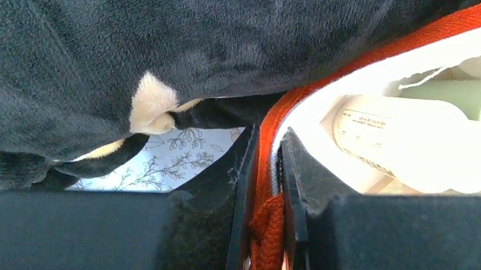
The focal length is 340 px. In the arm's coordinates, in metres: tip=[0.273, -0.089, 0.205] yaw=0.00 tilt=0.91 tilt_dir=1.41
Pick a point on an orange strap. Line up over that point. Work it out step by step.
Orange strap: pixel (274, 241)
Where the gripper would land: (238, 116)
Error right in the picture ≈ -0.007 m (as if seen from straight overhead; perspective puts the point's pixel right of the landing spot)
Error up in the picture ≈ -0.026 m
Picture right, in the arm's axes = (cos(yaw), sin(yaw)) = (cos(0.00), sin(0.00)) = (1.000, 0.000)
Picture up, in the arm's axes = (-sin(yaw), cos(yaw)) = (0.000, 1.000)
Move = error right * picture right + error up * picture up = -0.007 * (1.000, 0.000) + (-0.026) * (0.000, 1.000) = (-0.007, -0.026) m
New position = tip + move = (0.273, -0.089) + (-0.007, -0.026) = (0.266, -0.115) m
Distance to move = sqrt((-0.007)^2 + (-0.026)^2) = 0.027 m
Already lined up (within 0.02 m)? 0.027 >= 0.02, so no
